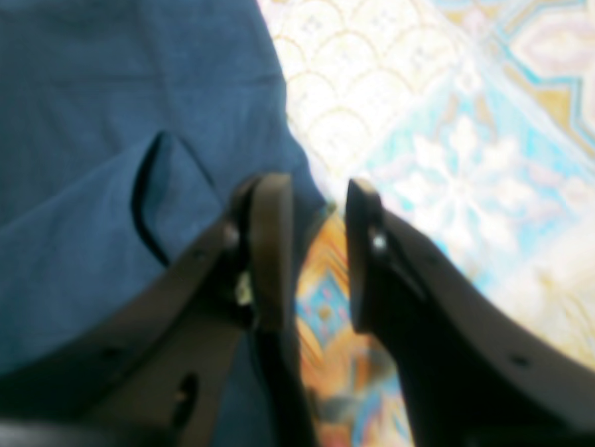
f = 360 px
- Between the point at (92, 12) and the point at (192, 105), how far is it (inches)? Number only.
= 4.1
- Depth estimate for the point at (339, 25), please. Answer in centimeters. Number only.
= 19.6
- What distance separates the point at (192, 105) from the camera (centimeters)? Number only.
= 22.0
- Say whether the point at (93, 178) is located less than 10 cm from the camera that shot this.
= No.
